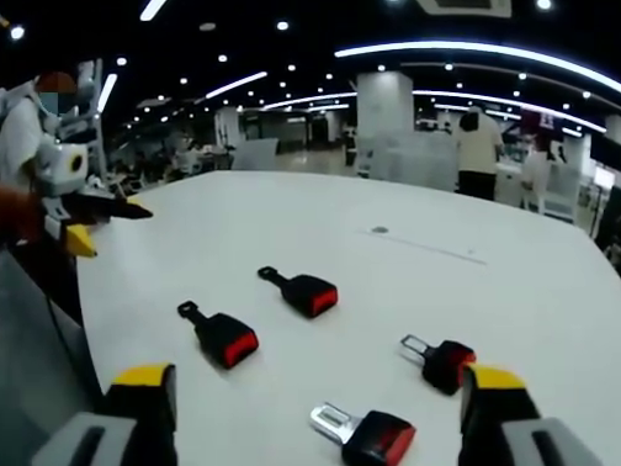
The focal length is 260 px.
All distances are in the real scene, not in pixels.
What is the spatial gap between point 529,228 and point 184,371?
925 mm

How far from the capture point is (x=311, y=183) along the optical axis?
3.821 ft

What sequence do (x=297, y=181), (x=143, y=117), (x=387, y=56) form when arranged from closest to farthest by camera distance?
(x=297, y=181) → (x=387, y=56) → (x=143, y=117)

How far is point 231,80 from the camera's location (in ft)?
17.001

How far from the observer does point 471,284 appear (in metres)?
0.366

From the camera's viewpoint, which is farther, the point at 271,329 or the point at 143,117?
the point at 143,117

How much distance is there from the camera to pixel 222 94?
19.191ft

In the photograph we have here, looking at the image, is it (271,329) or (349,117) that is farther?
(349,117)

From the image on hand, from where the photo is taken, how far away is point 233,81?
5.234m

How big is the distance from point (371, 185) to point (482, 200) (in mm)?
484

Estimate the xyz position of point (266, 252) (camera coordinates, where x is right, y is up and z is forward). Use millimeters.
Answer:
(-87, -38, 513)

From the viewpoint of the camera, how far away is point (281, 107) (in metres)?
6.105

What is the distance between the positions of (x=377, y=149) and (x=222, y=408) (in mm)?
1393

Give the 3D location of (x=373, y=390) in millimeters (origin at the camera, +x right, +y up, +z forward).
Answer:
(62, -151, 213)

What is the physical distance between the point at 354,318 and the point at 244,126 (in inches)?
266.16

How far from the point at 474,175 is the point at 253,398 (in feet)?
8.634

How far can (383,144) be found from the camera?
132.8 cm

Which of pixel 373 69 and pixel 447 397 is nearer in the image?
pixel 447 397

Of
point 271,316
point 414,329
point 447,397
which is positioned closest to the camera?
point 447,397

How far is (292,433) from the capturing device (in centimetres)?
17.4

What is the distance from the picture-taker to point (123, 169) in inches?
162.36

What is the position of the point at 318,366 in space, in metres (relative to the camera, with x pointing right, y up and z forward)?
(0.009, -0.139, 0.247)

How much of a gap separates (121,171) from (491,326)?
18.444ft
